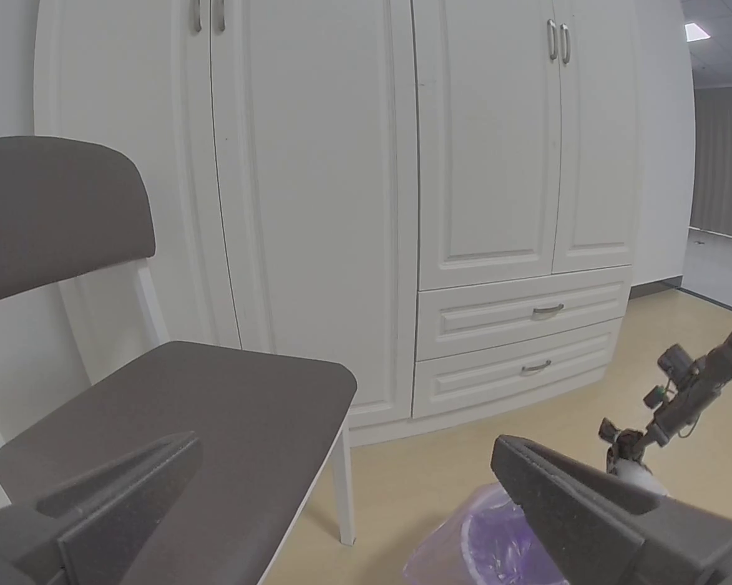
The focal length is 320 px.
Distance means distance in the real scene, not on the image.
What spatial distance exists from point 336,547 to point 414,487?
23.8 cm

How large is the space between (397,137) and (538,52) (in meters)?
0.44

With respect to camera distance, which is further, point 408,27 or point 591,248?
point 591,248

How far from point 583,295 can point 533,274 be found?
0.759ft

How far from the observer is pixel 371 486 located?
0.73 meters

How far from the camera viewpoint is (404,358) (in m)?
0.78

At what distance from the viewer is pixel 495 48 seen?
0.59 metres

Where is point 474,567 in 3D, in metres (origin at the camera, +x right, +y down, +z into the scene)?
(0.144, 0.356, 0.332)

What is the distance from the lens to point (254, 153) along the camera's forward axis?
1.814ft

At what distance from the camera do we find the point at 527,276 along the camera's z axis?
2.593ft

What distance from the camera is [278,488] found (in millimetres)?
258

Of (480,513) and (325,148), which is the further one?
(325,148)

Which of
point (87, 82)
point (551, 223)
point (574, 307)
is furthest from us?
point (574, 307)

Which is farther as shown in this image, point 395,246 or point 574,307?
point 574,307

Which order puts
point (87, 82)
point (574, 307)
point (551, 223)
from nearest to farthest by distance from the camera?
1. point (87, 82)
2. point (551, 223)
3. point (574, 307)

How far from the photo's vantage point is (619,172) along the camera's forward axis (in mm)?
772

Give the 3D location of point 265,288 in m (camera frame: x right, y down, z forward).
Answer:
(-0.205, -0.008, 0.643)

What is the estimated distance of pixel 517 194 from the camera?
712 mm

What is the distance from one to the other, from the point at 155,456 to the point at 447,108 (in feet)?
2.38

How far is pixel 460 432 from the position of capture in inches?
35.08

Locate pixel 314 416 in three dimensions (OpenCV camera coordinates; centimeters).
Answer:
(-5.7, 14.2, 35.5)

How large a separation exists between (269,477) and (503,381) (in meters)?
0.80

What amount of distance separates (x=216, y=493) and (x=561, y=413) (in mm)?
1040
